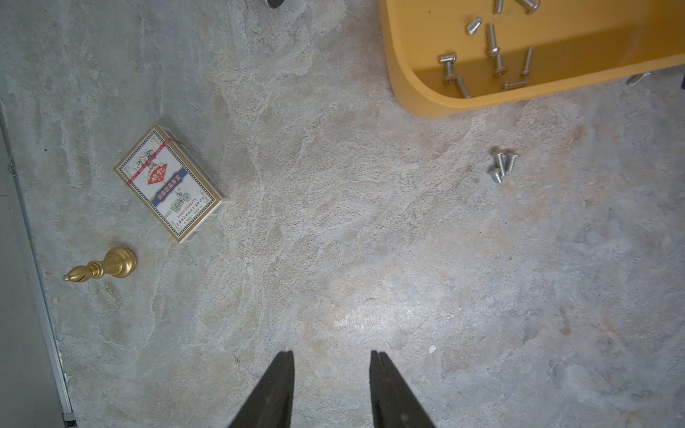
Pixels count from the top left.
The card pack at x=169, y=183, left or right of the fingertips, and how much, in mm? 151 mm to the left
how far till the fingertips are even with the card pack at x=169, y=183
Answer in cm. 14.7 cm
